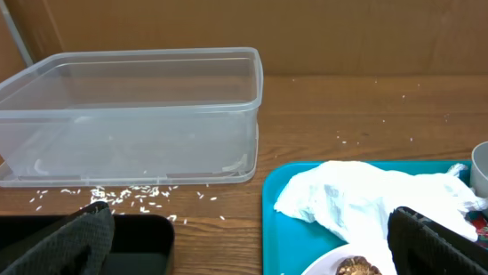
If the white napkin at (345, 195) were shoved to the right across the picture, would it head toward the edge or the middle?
the edge
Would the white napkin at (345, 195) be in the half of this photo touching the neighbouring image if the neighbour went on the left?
no
